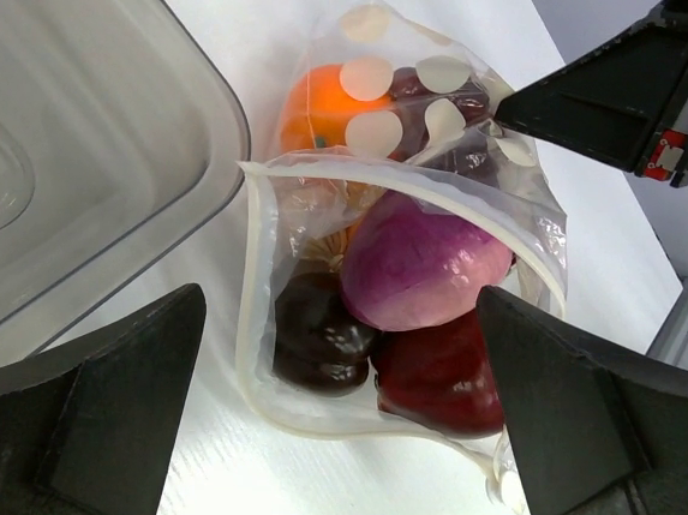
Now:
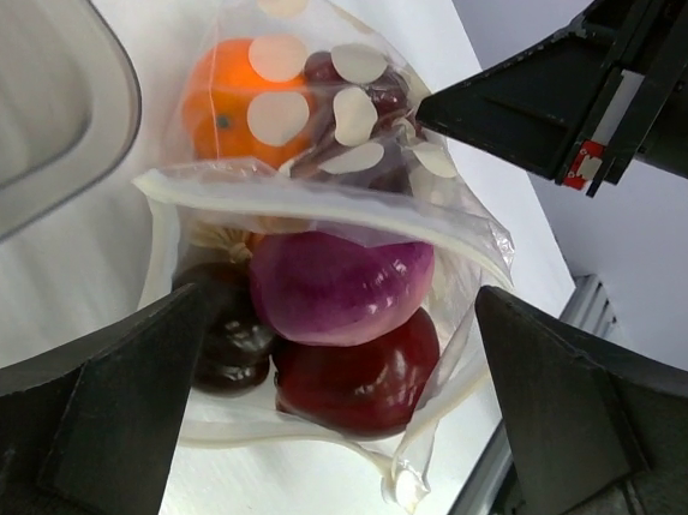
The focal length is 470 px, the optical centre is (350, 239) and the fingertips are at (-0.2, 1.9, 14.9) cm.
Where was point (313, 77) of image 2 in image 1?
[401, 93]
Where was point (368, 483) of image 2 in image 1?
[471, 482]
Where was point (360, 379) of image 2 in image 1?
[458, 376]
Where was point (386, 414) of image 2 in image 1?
[484, 412]
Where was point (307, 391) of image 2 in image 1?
[406, 390]
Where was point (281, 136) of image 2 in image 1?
[378, 153]
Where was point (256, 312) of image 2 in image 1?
[348, 310]
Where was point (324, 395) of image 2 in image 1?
[423, 392]
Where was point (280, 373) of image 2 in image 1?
[379, 375]
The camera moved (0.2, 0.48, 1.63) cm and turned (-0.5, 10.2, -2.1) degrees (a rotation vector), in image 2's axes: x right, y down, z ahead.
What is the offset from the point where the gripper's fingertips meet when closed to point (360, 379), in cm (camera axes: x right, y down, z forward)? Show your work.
Match in image 1: (458, 376)
Lens distortion: small
Without the rotation = (458, 376) rotated by (0.5, -10.2, 2.1) degrees = (368, 371)
Disparity in x = 368 - 360 = 8 px, too small to triangulate
Depth by eye ~ 20.6 cm
Right of the camera = (x - centre x) * depth / focal length = (360 - 350) * 20.6 / 470 = 0.4 cm
Down from the camera = (y - centre y) * depth / focal length = (379 - 239) * 20.6 / 470 = 6.1 cm
Offset = (right, down, depth) - fingertips = (0.4, 6.1, 20.6) - (-0.2, 1.9, 14.9) = (0.6, 4.2, 5.7) cm
Is that point where the fingertips would close? no
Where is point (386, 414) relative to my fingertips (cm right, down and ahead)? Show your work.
Match in image 1: (484, 412)
Lens distortion: small
Without the rotation = (484, 412) rotated by (0.5, -10.2, 2.1) degrees = (391, 405)
Disparity in y = 405 - 414 = -9 px, too small to triangulate
Depth by eye ~ 20.8 cm
Right of the camera = (x - centre x) * depth / focal length = (386 - 350) * 20.8 / 470 = 1.6 cm
Down from the camera = (y - centre y) * depth / focal length = (414 - 239) * 20.8 / 470 = 7.7 cm
Offset = (right, down, depth) - fingertips = (1.6, 7.7, 20.8) - (-0.2, 1.9, 14.9) = (1.8, 5.8, 5.9) cm
Is that point where the fingertips would close? no
